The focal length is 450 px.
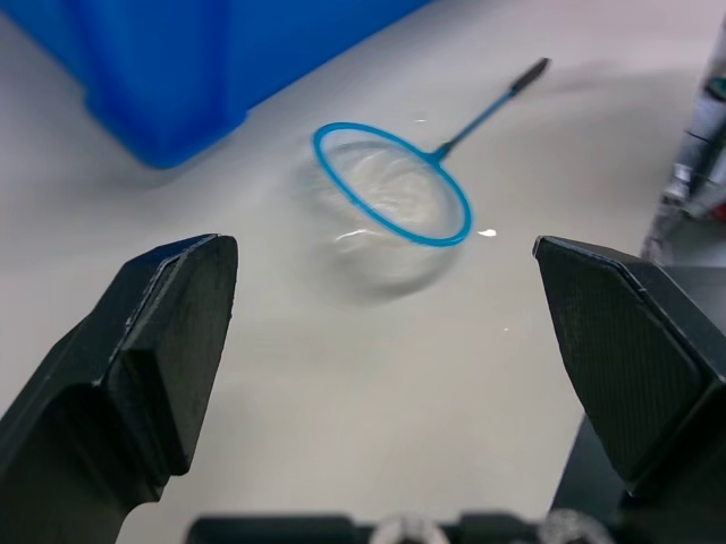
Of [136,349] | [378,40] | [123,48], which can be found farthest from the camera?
[378,40]

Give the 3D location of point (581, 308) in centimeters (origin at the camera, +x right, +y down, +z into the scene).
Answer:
(4.0, 0.7, 8.0)

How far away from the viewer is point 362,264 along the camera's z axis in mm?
182

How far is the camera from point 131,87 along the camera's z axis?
0.526 feet

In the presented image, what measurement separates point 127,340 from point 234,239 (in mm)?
43

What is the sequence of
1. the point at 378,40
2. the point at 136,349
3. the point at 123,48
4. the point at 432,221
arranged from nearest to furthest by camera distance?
the point at 136,349
the point at 123,48
the point at 432,221
the point at 378,40

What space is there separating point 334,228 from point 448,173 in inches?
2.66

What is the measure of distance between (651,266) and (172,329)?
7.6 cm

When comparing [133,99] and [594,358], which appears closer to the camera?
[594,358]

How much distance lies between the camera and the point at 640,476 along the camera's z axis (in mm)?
66

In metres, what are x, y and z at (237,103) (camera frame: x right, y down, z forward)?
(-0.056, -0.074, 0.197)

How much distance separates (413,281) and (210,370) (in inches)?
4.40

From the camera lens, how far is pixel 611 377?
0.071 m

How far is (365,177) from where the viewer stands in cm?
20.3

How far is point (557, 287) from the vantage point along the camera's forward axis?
90 millimetres

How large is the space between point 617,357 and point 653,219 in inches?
8.24

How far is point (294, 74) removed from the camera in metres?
0.226

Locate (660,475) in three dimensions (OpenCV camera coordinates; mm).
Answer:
(43, 30, 64)

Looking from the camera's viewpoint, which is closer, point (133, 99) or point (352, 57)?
point (133, 99)

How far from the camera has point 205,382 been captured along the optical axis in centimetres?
7.8

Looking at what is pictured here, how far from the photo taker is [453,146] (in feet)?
0.748

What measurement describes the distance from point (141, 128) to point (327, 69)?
10.9 centimetres

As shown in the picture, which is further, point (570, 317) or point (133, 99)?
point (133, 99)
